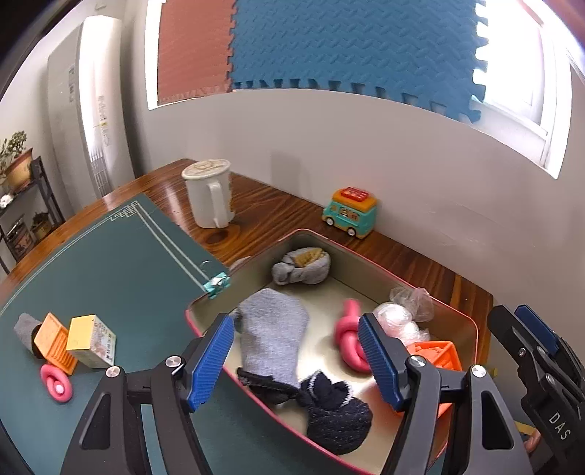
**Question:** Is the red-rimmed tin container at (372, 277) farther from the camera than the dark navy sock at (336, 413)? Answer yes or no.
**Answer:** yes

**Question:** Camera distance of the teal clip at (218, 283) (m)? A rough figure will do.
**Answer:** 0.20 metres

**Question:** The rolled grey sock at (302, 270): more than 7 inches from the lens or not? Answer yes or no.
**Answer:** yes

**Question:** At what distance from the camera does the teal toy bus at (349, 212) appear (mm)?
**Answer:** 345 millimetres

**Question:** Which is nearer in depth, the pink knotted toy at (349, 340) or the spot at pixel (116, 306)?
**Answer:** the pink knotted toy at (349, 340)

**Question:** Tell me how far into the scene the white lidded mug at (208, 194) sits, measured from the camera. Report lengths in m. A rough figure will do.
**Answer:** 0.32 metres

